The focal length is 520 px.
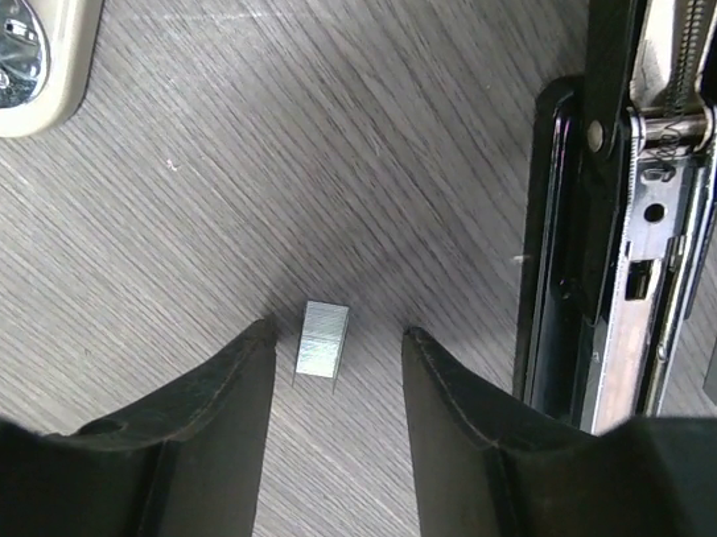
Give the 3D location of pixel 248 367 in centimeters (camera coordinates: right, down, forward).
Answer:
(-2.3, 2.1, 10.7)

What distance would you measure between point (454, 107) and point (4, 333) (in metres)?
0.144

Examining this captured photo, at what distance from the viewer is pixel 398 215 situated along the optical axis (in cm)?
13.1

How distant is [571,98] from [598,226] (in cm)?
2.7

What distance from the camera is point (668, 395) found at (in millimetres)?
162

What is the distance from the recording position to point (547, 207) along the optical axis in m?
0.120

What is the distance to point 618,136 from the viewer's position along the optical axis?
94 millimetres

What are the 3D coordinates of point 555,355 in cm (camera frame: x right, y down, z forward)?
(5.3, 2.3, 14.0)

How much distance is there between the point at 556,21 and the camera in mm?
108

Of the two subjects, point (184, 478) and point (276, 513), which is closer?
point (184, 478)

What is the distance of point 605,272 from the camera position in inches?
4.27

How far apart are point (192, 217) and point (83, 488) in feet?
0.312

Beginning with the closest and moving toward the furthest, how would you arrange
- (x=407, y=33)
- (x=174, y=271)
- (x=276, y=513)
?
(x=407, y=33) → (x=174, y=271) → (x=276, y=513)

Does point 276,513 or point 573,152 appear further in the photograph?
point 276,513

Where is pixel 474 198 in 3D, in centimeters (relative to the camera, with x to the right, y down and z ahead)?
(2.9, -1.7, 12.8)

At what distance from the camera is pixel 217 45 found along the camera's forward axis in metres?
0.110

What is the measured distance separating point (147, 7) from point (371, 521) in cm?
18.5

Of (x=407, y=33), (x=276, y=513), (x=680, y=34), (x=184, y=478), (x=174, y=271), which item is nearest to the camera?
(x=184, y=478)

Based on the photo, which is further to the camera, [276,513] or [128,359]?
[276,513]

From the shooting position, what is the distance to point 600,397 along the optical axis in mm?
126

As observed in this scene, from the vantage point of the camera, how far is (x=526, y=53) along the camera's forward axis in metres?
0.111

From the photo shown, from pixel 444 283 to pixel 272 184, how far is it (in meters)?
0.053

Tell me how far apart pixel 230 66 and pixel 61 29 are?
3.4 centimetres
